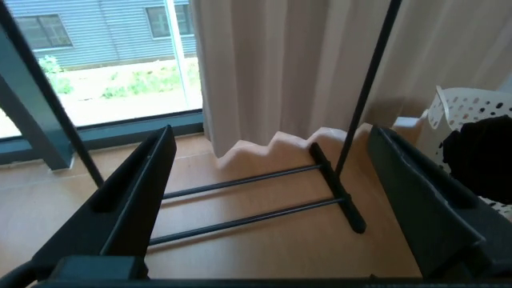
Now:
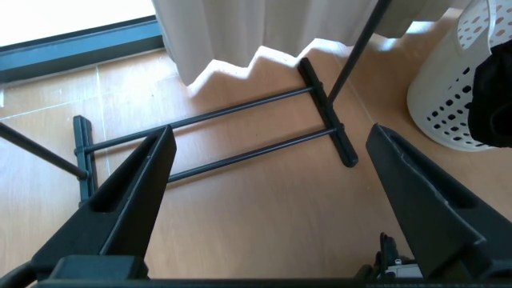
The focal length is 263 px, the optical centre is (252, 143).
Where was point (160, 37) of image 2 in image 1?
[201, 123]
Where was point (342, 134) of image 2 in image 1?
[349, 203]
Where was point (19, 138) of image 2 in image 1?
[95, 178]
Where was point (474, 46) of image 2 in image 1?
[439, 127]
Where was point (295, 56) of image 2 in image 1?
[306, 139]
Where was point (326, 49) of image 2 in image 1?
[331, 135]
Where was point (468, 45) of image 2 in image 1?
[436, 126]
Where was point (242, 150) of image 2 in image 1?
[260, 212]
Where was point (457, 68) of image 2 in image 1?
[434, 143]
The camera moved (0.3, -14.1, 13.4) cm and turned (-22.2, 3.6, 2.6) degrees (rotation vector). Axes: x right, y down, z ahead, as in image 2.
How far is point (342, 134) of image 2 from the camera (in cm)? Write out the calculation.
Same point in image 1: (349, 203)
Lens distortion: small
Corrected for the turn = (349, 203) rotated by (22.2, -3.6, -2.6) degrees = (330, 96)
Shift in y = 96 - 134 = -38 px
Pixels from centre = 96 - 143 = -47 px
Depth = (focal length * move down - pixels from centre * move ahead) / shift = (263 * (-14.1) - (-47) * 13.4) / (-38) = (-3708.3 - (-629.8)) / (-38) = -3078.5 / (-38) = 81.0 cm
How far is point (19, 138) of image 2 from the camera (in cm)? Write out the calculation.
Same point in image 1: (95, 178)
Lens distortion: small
Corrected for the turn = (95, 178) rotated by (22.2, -3.6, -2.6) degrees = (68, 82)
Shift in y = 82 - 138 = -56 px
Pixels from centre = 82 - 143 = -61 px
Depth = (focal length * move down - pixels from centre * move ahead) / shift = (263 * (-14.1) - (-61) * 13.4) / (-56) = (-3708.3 - (-817.4)) / (-56) = -2890.9 / (-56) = 51.6 cm
